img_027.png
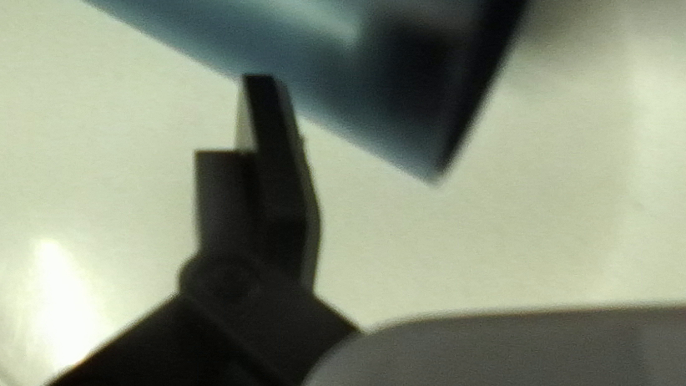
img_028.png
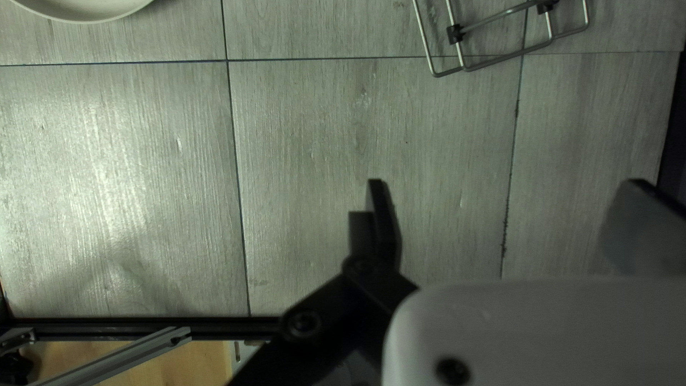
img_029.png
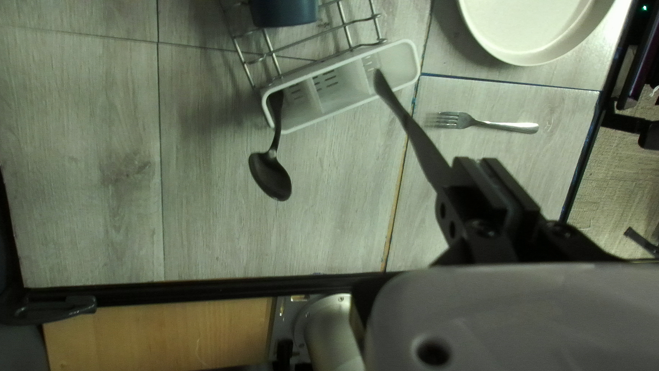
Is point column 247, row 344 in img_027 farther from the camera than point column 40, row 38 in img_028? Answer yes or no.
no
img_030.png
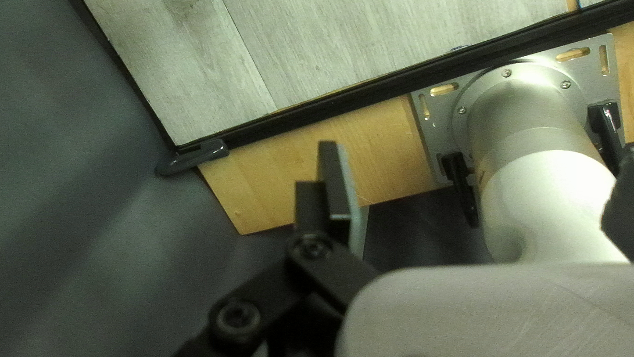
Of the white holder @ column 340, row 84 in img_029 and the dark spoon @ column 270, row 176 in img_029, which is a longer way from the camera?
white holder
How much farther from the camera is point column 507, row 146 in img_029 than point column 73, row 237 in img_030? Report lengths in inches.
3.5
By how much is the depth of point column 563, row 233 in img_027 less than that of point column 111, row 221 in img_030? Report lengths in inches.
10.9
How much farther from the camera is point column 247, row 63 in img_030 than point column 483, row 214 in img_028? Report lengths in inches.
3.4
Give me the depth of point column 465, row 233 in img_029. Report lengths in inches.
4.4
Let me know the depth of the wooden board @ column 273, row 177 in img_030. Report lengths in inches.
24.4
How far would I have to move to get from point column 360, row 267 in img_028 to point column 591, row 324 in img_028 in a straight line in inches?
2.1
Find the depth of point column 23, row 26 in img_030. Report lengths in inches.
19.1
